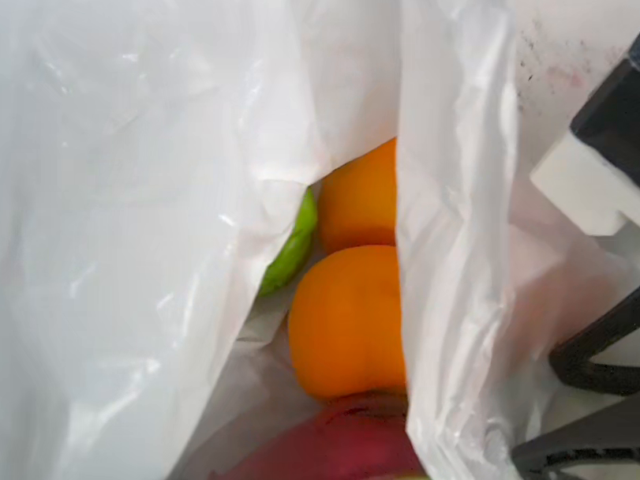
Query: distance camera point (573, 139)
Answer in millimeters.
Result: Approximately 130 millimeters.
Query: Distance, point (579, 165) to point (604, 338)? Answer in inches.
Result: I get 4 inches.
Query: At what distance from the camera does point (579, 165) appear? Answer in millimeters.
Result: Roughly 127 millimeters from the viewpoint.
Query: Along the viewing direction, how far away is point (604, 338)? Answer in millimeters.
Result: Close to 197 millimeters.
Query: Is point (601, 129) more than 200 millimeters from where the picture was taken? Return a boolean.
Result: false
